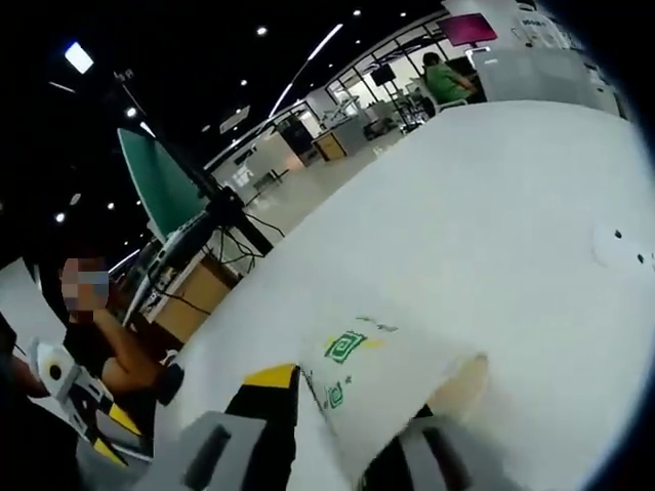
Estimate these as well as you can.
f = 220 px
How far into the scene is pixel [290, 340], counting from the camera? A rough figure will do.
Roughly 0.2 meters
Is pixel [446, 180] at less than 0.1 meters from the camera? Answer yes or no.
No
closer to camera: pixel [369, 99] or pixel [346, 203]?
Pixel [346, 203]
How far off is pixel [218, 157] from whoever took this picture? A rough figure will do.
Roughly 5.1 meters
